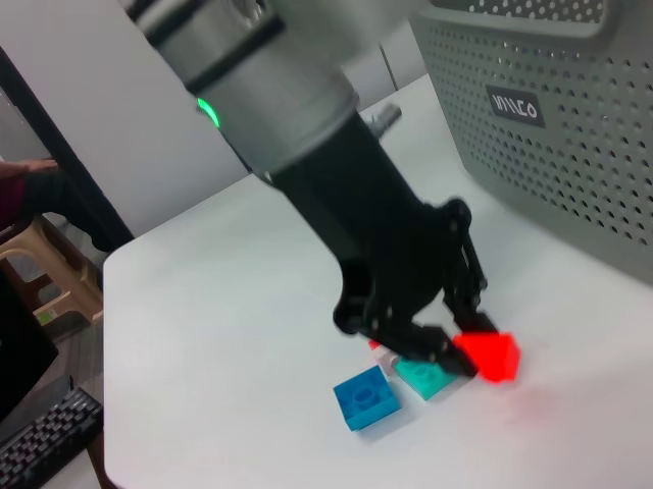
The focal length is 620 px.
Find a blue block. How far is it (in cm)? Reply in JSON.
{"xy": [366, 398], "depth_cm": 36.1}
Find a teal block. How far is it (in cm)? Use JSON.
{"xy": [428, 378], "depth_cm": 35.4}
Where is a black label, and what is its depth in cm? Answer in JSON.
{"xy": [519, 105], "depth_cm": 36.5}
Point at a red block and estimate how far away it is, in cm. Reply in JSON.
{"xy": [490, 357], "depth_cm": 31.2}
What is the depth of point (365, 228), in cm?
25.9
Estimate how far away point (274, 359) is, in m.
0.447
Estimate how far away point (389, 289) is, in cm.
27.1
